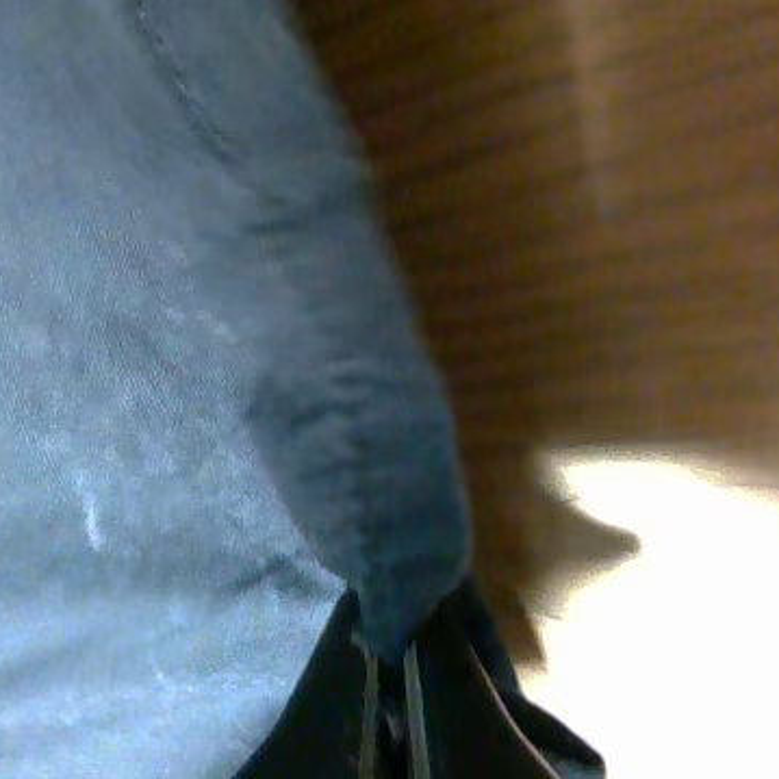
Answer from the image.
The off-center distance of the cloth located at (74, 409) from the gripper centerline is 5.6 cm left.
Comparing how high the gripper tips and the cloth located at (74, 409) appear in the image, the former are lower.
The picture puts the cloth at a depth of 12.6 cm.
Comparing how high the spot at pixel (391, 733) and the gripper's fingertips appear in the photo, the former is lower.
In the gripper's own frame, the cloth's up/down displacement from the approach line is 1.5 cm up.
